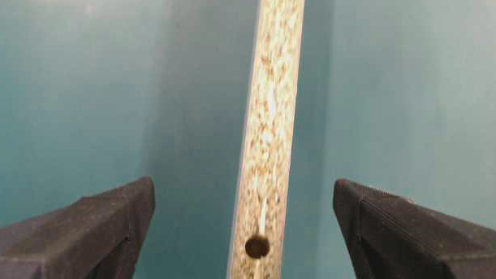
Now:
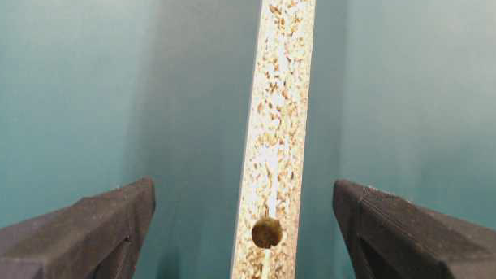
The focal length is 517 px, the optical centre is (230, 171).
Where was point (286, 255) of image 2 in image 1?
[273, 265]
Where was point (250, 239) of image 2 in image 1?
[243, 251]
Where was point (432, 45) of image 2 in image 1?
[404, 76]
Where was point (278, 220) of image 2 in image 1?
[266, 237]
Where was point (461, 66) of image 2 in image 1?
[429, 95]
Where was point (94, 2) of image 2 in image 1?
[110, 37]
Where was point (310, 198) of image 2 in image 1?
[296, 211]
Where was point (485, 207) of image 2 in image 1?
hidden
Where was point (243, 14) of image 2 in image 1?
[240, 48]
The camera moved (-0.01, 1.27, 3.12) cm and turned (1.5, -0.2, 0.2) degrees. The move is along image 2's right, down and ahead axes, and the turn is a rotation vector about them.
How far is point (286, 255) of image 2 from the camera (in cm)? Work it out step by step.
In image 1: (273, 265)
Lens distortion: small
Without the rotation = (273, 265) rotated by (-1.5, 0.2, -0.2) degrees = (275, 279)
Shift in y = 279 − 255 = 24 px
Pixels from centre = 279 − 171 = 108 px
Depth = (focal length × move down − pixels from centre × move ahead) ÷ shift = (517 × 1.27 − 108 × 3.12) ÷ 24 = (656.59 − 336.96) ÷ 24 = 319.63 ÷ 24 = 13.3 cm
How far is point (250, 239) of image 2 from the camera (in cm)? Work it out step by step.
In image 1: (243, 251)
Lens distortion: small
Without the rotation = (243, 251) rotated by (-1.5, 0.2, -0.2) degrees = (245, 265)
Shift in y = 265 − 239 = 26 px
Pixels from centre = 265 − 171 = 94 px
Depth = (focal length × move down − pixels from centre × move ahead) ÷ shift = (517 × 1.27 − 94 × 3.12) ÷ 26 = (656.59 − 293.28) ÷ 26 = 363.31 ÷ 26 = 14.0 cm
